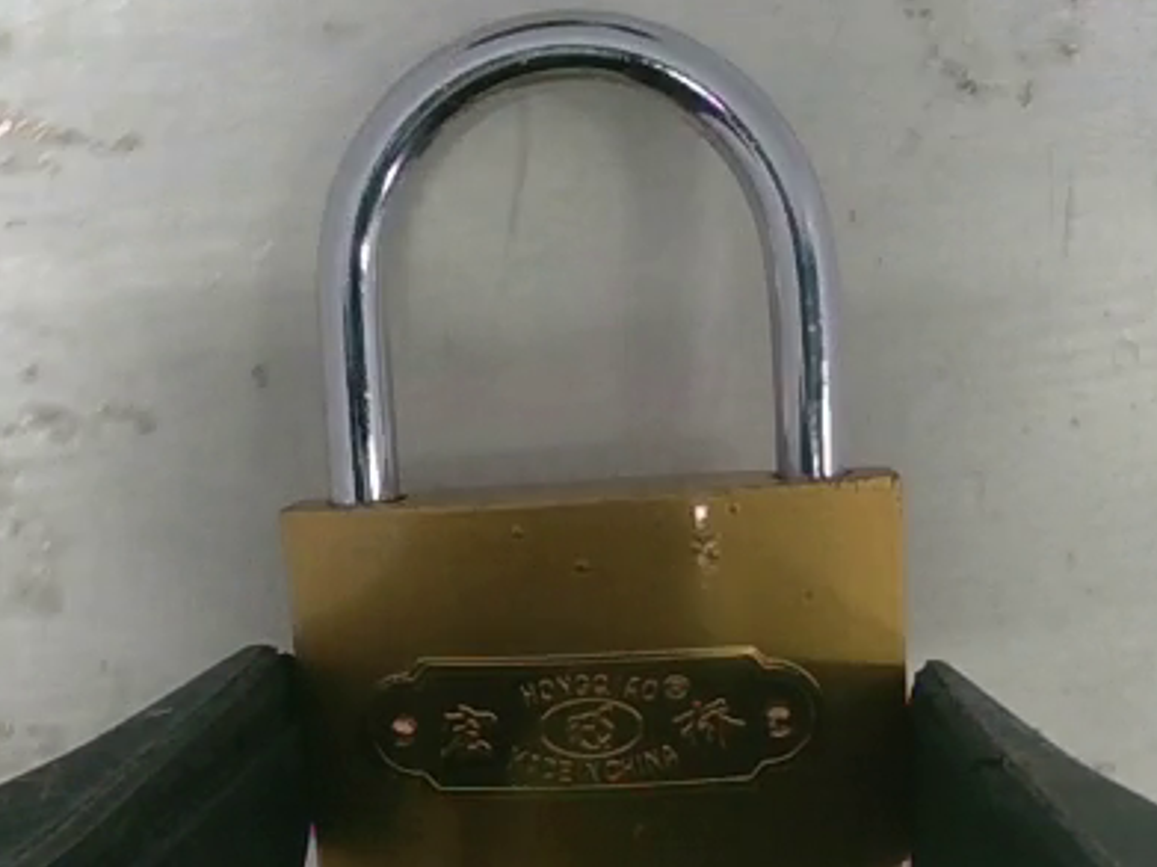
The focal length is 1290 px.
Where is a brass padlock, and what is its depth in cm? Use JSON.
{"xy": [605, 652], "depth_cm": 13.3}
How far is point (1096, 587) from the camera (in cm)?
18.1
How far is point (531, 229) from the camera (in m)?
0.147
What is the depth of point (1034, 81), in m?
0.151
